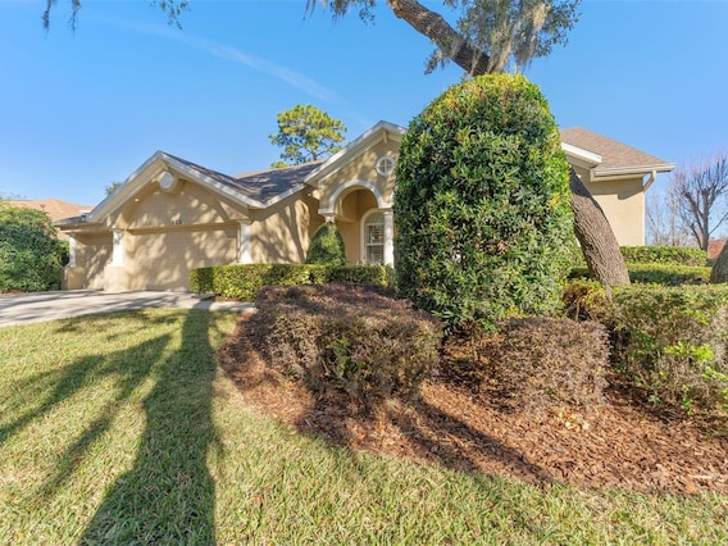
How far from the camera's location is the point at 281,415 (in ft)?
10.4

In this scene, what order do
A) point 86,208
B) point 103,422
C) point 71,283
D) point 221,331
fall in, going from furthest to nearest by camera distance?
point 86,208, point 71,283, point 221,331, point 103,422

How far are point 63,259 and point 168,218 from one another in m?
6.92

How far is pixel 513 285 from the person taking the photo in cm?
372

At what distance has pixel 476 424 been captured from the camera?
9.94ft

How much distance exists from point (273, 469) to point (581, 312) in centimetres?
396

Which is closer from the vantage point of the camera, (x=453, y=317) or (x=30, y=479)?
(x=30, y=479)

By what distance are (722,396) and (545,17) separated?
7.42 m

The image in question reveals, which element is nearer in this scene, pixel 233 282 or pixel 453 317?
pixel 453 317

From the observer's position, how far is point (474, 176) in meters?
3.78

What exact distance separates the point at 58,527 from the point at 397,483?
206 cm

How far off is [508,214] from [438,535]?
10.0 ft

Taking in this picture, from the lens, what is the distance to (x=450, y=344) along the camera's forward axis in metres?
3.91

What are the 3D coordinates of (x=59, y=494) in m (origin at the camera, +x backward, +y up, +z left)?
(-2.14, -1.45, 2.00)

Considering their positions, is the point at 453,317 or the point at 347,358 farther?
the point at 453,317

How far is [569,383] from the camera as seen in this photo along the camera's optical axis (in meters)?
3.07

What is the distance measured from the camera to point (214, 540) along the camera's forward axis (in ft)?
6.08

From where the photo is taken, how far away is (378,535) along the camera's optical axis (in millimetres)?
1886

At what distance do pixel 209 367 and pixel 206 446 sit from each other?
1775mm

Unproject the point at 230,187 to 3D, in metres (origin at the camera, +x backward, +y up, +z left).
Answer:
(-11.04, 2.88, 4.53)

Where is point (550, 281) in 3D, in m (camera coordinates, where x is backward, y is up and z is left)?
(-3.86, -0.10, -2.17)

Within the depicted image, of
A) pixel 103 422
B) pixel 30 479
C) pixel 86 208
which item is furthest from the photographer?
pixel 86 208

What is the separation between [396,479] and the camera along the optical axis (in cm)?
231
